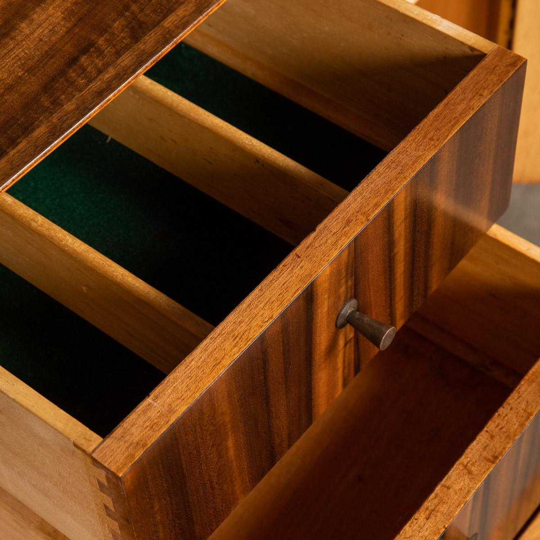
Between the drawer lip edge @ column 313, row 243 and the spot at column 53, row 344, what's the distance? Looks like 7.8 inches.
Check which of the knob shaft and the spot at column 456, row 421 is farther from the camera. I think the spot at column 456, row 421.
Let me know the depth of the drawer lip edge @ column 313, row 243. Depth: 25.4 inches.
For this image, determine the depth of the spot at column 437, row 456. Roughly 34.3 inches.
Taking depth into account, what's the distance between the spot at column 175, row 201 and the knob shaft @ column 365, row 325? It's about 8.1 inches.
